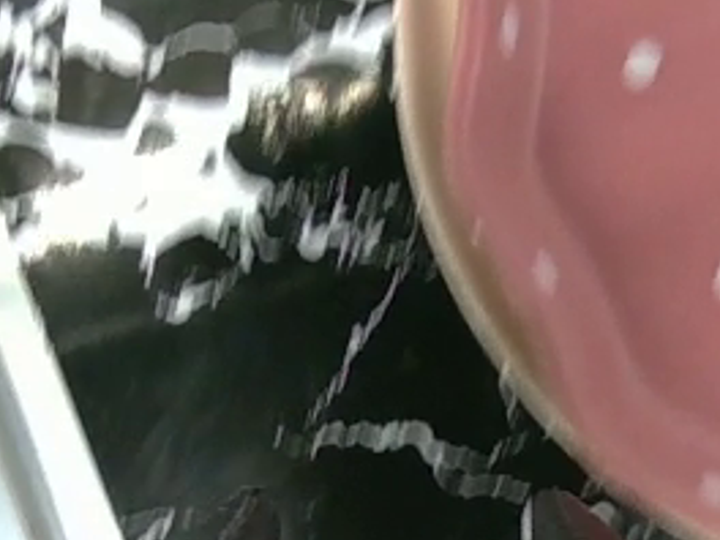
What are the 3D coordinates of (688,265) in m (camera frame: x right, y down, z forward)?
(0.056, -0.001, 0.181)

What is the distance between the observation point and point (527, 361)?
0.175m

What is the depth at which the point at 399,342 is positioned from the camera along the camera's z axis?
0.203 m

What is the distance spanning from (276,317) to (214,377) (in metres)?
0.017

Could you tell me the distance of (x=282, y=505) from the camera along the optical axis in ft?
0.668

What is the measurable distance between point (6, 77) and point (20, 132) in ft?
0.035

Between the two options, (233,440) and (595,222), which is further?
(233,440)

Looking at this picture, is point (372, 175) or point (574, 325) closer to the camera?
point (574, 325)

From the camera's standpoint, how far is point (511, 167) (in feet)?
0.582

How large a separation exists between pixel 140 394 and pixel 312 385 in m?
0.033

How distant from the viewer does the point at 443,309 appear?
7.98 inches

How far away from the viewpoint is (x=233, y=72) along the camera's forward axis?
208mm

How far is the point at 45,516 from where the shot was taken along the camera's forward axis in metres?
0.210

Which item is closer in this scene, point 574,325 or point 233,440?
point 574,325

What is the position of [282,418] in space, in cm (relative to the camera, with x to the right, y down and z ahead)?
(-1.5, 2.9, 20.4)

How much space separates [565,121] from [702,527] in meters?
0.071

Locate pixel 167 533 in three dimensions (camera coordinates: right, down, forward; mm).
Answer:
(-37, 51, 205)

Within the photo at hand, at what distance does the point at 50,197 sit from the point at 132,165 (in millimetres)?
17

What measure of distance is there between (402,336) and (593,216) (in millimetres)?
44

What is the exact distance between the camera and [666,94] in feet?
0.600

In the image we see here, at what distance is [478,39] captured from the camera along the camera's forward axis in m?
0.175
